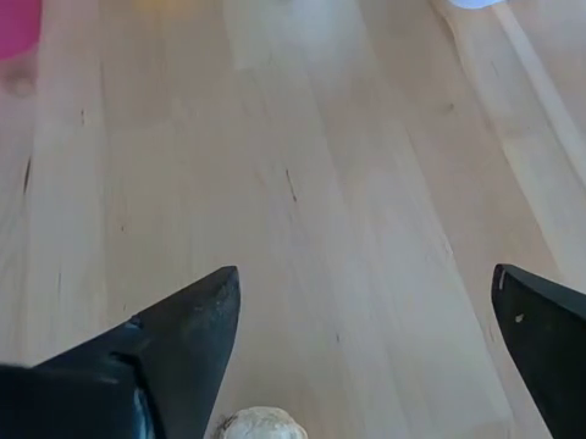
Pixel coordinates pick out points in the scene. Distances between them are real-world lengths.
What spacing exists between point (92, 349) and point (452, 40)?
26.4 centimetres

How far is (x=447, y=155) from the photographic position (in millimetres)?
220

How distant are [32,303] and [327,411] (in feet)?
0.571

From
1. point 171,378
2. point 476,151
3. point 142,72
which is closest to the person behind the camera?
point 171,378

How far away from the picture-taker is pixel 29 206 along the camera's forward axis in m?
0.257

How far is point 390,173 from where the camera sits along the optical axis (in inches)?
8.75

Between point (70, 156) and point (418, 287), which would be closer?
point (418, 287)

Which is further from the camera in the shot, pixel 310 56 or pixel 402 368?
pixel 310 56

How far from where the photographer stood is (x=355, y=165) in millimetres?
228

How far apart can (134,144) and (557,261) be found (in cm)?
25.4

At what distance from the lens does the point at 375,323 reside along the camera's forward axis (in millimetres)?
195

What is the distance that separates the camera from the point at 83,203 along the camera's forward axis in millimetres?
252

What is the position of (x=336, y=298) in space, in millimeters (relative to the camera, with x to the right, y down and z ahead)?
(22, 40, 203)

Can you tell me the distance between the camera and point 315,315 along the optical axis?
7.94 inches

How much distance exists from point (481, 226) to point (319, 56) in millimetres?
151

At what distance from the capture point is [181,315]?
0.078m

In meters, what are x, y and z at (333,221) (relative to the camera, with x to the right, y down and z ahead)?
(0.023, 0.001, 0.218)

